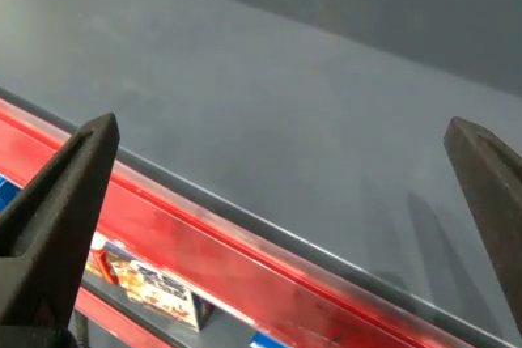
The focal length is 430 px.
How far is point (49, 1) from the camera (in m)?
0.28
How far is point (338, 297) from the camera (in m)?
0.18
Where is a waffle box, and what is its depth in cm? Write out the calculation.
Location: (156, 291)
Edge pixels: (108, 264), (206, 318)
Apparent size = √((206 - 108)² + (318 - 264)²) = 112 px
Actual size ≈ 13.3 cm
Depth = focal length · actual size / apparent size = 430 · 13.3 / 112 = 51.1 cm
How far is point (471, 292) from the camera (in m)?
0.18
